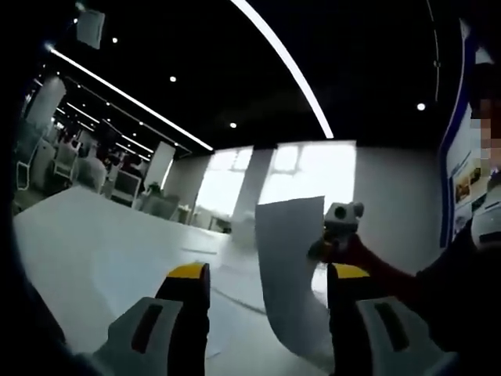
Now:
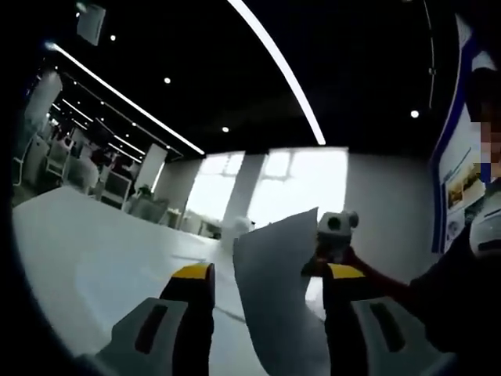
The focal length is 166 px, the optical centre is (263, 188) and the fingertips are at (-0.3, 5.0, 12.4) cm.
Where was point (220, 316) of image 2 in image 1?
[233, 305]
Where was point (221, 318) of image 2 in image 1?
[234, 307]
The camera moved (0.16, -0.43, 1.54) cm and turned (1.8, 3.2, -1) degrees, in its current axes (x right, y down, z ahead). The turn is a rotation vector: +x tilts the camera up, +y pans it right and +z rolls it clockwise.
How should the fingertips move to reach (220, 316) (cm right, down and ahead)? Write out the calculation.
Match in image 1: (233, 305)
Lens distortion: too large to triangulate
Depth by eye ≈ 23.7 cm
Right of the camera ≈ -8.3 cm
Down from the camera ≈ 24.2 cm
Offset = (right, down, depth) - fingertips = (-8.3, 24.2, 23.7) - (-0.3, 5.0, 12.4) = (-8.0, 19.2, 11.3) cm
Would closing now pinch that exact spot? no
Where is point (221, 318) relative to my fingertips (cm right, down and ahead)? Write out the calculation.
Match in image 1: (234, 307)
Lens distortion: too large to triangulate
Depth by eye ≈ 22.9 cm
Right of the camera ≈ -7.9 cm
Down from the camera ≈ 24.1 cm
Offset = (right, down, depth) - fingertips = (-7.9, 24.1, 22.9) - (-0.3, 5.0, 12.4) = (-7.6, 19.1, 10.5) cm
Would closing now pinch that exact spot? no
